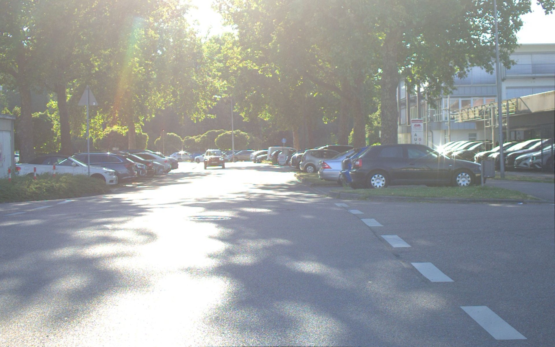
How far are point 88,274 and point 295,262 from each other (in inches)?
105

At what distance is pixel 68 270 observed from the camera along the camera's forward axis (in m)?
11.8

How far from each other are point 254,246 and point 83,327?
5.89 meters

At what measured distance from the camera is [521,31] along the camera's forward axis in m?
45.1

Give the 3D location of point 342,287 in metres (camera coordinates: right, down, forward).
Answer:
(0.72, 1.25, 10.60)

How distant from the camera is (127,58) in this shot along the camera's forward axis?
149ft

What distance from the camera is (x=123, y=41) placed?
43623mm

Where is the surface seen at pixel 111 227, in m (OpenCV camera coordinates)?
(-2.83, 0.99, 17.13)

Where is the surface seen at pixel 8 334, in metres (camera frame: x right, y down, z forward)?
(-2.21, 1.35, 8.16)

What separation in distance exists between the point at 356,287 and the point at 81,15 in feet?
117

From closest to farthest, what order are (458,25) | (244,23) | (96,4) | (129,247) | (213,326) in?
(213,326) → (129,247) → (458,25) → (96,4) → (244,23)

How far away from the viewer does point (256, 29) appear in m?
56.8

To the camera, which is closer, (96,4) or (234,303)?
(234,303)

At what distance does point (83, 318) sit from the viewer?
28.9 ft

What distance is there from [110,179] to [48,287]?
31.4 metres

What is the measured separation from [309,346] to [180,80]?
7279 cm

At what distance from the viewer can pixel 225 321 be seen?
868 centimetres

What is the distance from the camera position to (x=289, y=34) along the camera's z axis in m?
46.5

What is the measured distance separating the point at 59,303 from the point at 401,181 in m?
20.6

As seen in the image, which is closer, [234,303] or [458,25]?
[234,303]

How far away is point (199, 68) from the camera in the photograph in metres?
79.6

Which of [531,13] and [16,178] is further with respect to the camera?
[531,13]

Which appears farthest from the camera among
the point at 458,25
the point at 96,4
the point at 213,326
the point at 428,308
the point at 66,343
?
the point at 96,4
